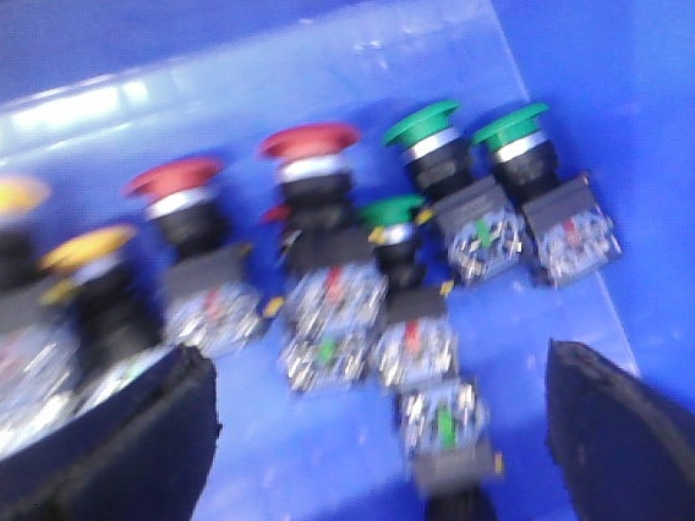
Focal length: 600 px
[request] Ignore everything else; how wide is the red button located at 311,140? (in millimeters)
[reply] 11 mm
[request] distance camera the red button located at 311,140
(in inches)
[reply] 8.6 in
